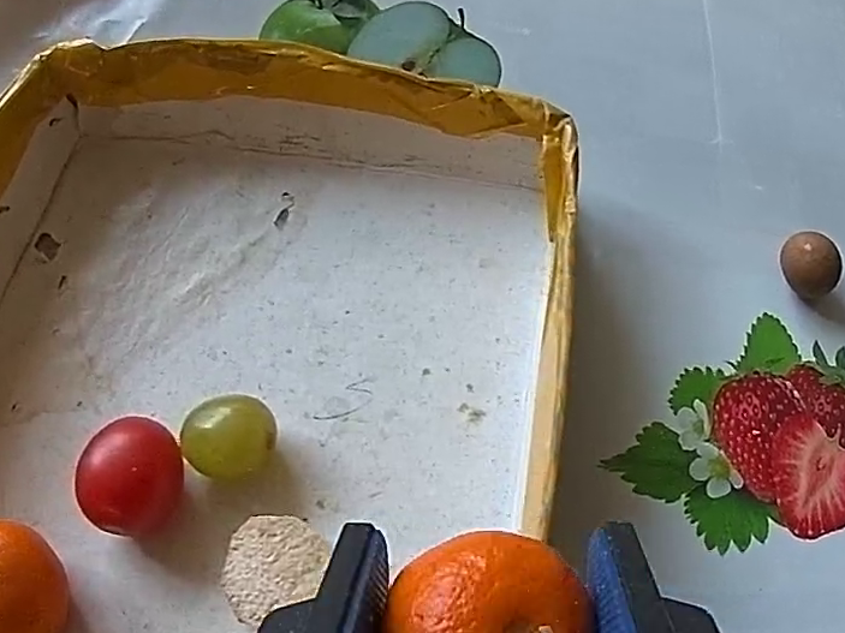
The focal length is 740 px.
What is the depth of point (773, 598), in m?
0.20
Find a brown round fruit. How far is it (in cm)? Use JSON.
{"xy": [811, 263], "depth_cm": 22.7}
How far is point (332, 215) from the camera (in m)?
0.24
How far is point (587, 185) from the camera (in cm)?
24.8
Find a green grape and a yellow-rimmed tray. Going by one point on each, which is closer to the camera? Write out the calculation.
Green grape: pixel (231, 430), depth: about 18.5 cm
Yellow-rimmed tray: pixel (164, 225), depth: about 23.1 cm
Comparison: 18.5 < 23.1
Answer: green grape
